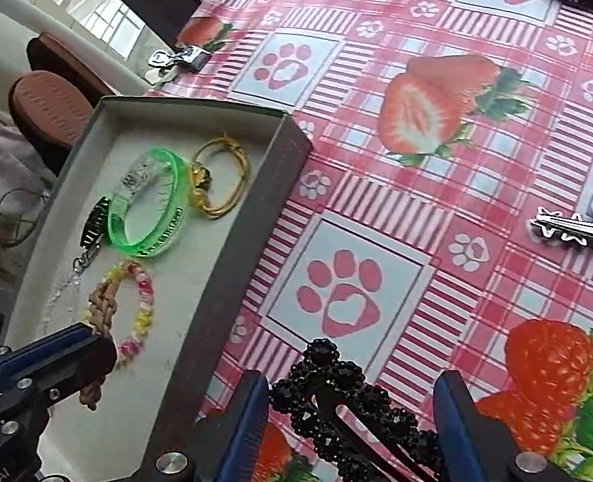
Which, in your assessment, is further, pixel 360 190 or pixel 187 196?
pixel 187 196

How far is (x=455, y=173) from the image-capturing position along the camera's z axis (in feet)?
0.68

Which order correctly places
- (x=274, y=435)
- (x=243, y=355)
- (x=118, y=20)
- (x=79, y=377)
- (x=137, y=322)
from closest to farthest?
(x=79, y=377) < (x=274, y=435) < (x=243, y=355) < (x=137, y=322) < (x=118, y=20)

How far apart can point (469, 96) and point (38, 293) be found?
371 millimetres

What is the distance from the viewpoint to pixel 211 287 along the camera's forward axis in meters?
0.21

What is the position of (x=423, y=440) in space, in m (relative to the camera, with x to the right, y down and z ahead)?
(0.034, 0.055, 0.103)

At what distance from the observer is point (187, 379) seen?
0.21 meters

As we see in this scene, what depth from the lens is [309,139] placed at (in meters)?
0.26

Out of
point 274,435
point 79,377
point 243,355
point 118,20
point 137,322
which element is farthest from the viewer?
point 118,20

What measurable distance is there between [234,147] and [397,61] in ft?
0.39

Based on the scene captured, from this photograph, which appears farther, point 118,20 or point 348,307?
point 118,20

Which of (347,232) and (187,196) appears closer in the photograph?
(347,232)

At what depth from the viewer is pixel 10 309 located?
310 mm

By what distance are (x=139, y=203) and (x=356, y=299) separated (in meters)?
0.19

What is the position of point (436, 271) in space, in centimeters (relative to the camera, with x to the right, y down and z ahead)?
(6.8, 1.5, 19.7)

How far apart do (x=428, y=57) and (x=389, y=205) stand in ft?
0.35

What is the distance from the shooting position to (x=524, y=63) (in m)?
0.21

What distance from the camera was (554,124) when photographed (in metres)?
0.19

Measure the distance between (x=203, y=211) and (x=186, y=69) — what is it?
17.0 centimetres

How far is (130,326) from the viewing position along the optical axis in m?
0.27

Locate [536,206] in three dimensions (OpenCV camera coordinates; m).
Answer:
(0.118, -0.019, 0.186)

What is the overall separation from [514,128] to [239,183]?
0.17 m

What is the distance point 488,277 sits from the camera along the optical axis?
0.609 feet
